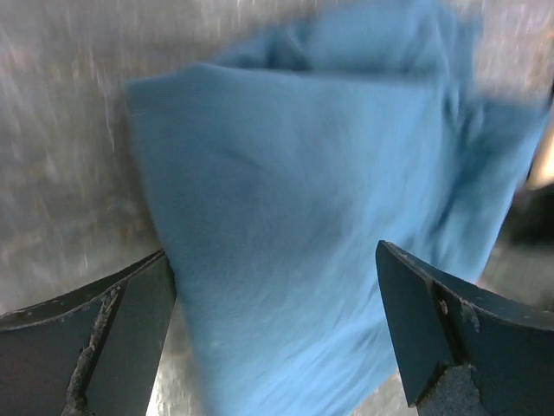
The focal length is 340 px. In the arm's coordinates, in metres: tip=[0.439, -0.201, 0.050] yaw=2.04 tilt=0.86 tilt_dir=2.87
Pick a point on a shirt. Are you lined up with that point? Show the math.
Shirt: pixel (303, 199)
Where the gripper would land, going straight down: (234, 229)
Gap right in the picture ≈ 0.016 m
Gap up in the picture ≈ 0.020 m
Picture right, in the arm's axes = (cos(yaw), sin(yaw)) = (cos(2.04), sin(2.04)) = (-0.452, 0.892)
Picture up, in the arm's axes = (-sin(yaw), cos(yaw)) = (-0.892, -0.452)
Move = gap right × picture right + gap up × picture up = 0.016 × (-0.452, 0.892) + 0.020 × (-0.892, -0.452) = (-0.025, 0.005) m
Target = tip + move = (0.439, -0.201) + (-0.025, 0.005) = (0.414, -0.196) m
Length of the move = √((-0.025)² + 0.005²) = 0.025 m
Lined up (within 0.02 m)? 0.025 ≥ 0.02, so no
